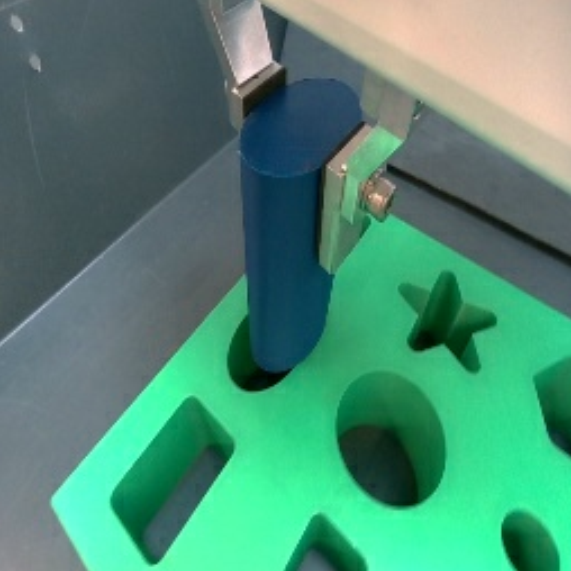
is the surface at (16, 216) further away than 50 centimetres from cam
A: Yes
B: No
B

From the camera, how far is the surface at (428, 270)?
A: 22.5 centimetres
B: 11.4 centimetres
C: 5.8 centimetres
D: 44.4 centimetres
A

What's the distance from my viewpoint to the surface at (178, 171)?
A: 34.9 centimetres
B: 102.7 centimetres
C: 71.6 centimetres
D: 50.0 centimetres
A

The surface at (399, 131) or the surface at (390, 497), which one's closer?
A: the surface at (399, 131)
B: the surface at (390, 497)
A

